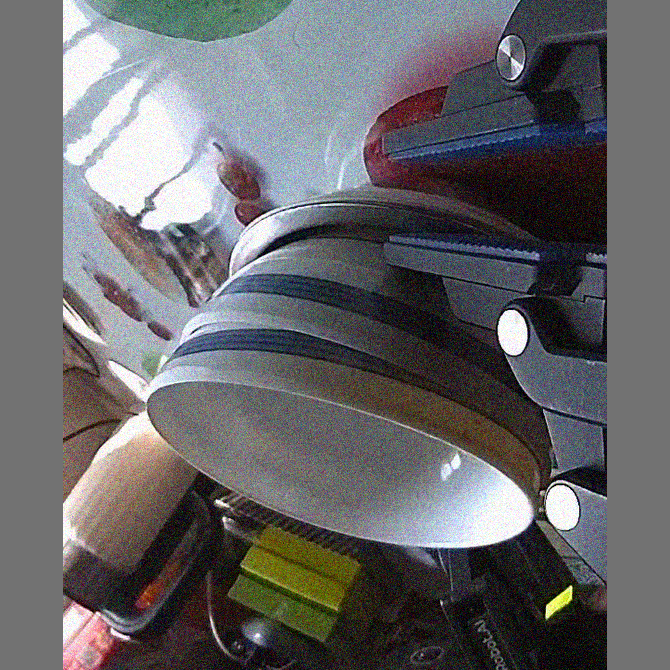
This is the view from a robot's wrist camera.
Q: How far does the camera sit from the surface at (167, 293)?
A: 0.327 m
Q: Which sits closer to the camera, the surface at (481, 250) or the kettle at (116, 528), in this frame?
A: the surface at (481, 250)
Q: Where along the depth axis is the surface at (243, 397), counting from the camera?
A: 0.175 m
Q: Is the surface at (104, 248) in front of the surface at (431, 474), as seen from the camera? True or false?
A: false
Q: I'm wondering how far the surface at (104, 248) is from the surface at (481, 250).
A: 0.277 m
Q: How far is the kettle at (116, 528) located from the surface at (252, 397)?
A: 0.458 m
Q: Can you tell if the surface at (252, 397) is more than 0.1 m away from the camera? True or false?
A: true
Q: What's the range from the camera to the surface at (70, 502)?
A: 0.569 m
